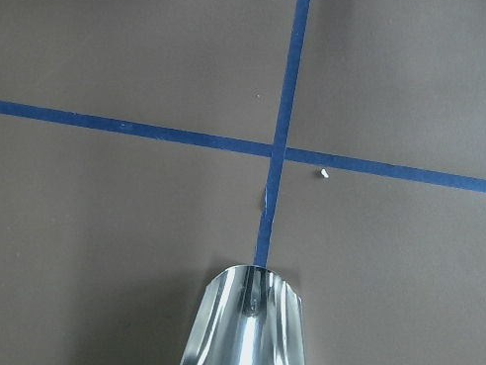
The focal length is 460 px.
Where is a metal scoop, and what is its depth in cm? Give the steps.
Location: (247, 331)
Edge pixels: (194, 322), (301, 322)
Apparent span = 301 − 194 = 107 px
Real span ≈ 8.0 cm
Distance = focal length × real span / apparent span = 460 × 8.0 / 107 = 34.4 cm
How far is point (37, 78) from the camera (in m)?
0.357
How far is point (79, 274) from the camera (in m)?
0.350
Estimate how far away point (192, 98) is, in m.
0.358
